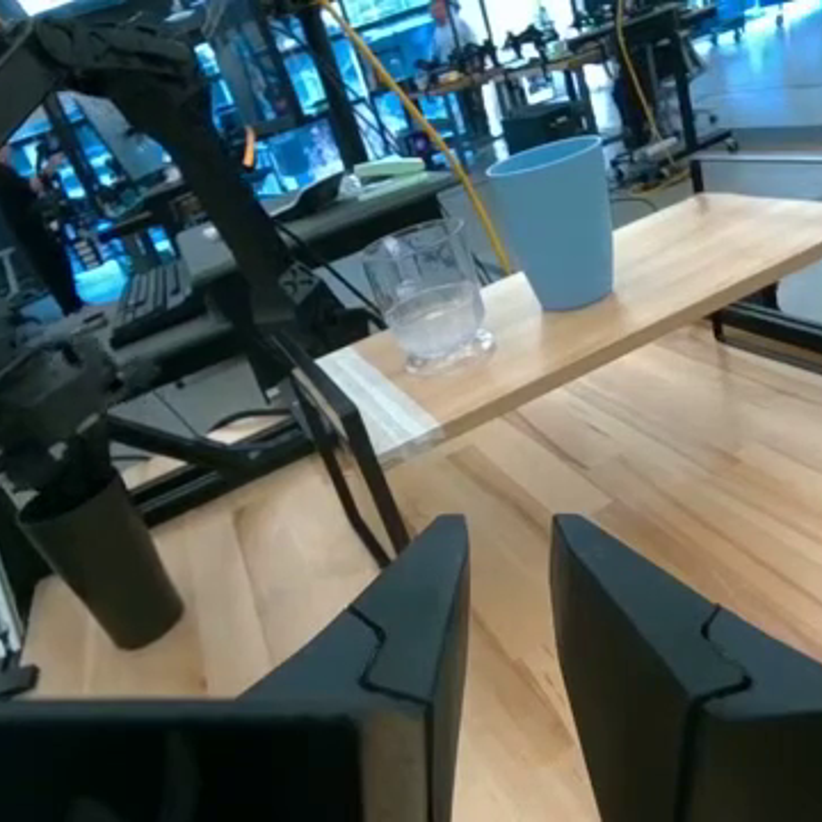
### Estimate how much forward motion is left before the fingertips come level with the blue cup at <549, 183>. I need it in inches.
15.8 in.

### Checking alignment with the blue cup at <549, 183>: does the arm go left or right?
Right.

